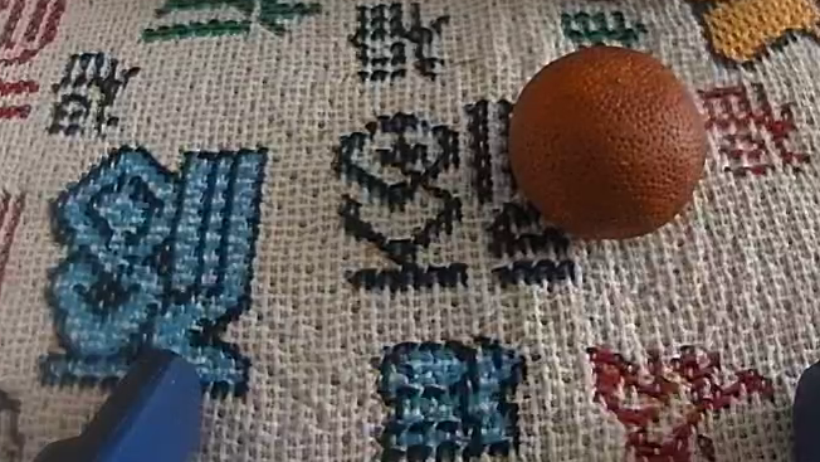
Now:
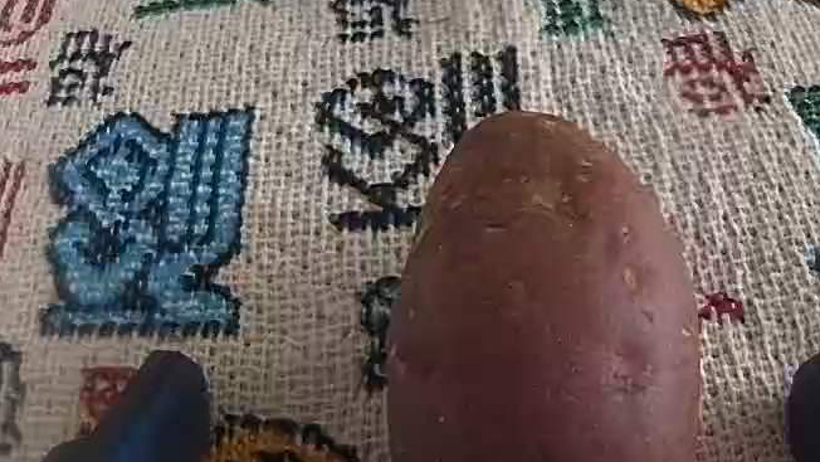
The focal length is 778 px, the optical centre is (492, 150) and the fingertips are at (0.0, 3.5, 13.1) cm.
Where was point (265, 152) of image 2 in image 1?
[278, 199]
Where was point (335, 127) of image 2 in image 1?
[352, 175]
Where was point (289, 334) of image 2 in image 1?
[302, 399]
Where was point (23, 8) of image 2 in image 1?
[26, 24]
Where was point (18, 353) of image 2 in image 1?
[16, 402]
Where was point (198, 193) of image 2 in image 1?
[206, 240]
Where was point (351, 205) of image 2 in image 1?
[368, 262]
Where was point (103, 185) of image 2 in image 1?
[106, 225]
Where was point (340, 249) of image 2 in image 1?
[356, 311]
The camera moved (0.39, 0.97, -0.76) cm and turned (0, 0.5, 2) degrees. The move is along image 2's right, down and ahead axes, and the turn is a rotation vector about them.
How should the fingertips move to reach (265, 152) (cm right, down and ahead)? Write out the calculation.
Same point in image 1: (278, 199)
Lens distortion: small
Without the rotation = (278, 199) rotated by (0, -0.5, -2) degrees = (273, 207)
Shift in y = 207 - 152 = 55 px
Pixels from centre = 207 - 150 = 57 px
Depth = (focal length * move down - pixels from centre * move ahead) / shift = (778 * 0.97 - 57 * (-0.76)) / 55 = (754.66 - (-43.32)) / 55 = 797.98 / 55 = 14.5 cm
Right of the camera = (x - centre x) * depth / focal length = (265 - 492) * 14.5 / 778 = -4.2 cm
Down from the camera = (y - centre y) * depth / focal length = (152 - 150) * 14.5 / 778 = 0.0 cm
Offset = (right, down, depth) - fingertips = (-4.2, 0.0, 14.5) - (0.0, 3.5, 13.1) = (-4.2, -3.5, 1.4) cm
Between the fingers? no
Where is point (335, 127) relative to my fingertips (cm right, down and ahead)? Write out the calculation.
Same point in image 1: (352, 175)
Lens distortion: small
Without the rotation = (352, 175) rotated by (0, -0.5, -2) degrees = (346, 180)
Shift in y = 180 - 127 = 53 px
Pixels from centre = 180 - 150 = 30 px
Depth = (focal length * move down - pixels from centre * move ahead) / shift = (778 * 0.97 - 30 * (-0.76)) / 53 = (754.66 - (-22.8)) / 53 = 777.46 / 53 = 14.7 cm
Right of the camera = (x - centre x) * depth / focal length = (335 - 492) * 14.7 / 778 = -3.0 cm
Down from the camera = (y - centre y) * depth / focal length = (127 - 150) * 14.7 / 778 = -0.4 cm
Offset = (right, down, depth) - fingertips = (-3.0, -0.4, 14.7) - (0.0, 3.5, 13.1) = (-3.0, -3.9, 1.6) cm
Between the fingers? no
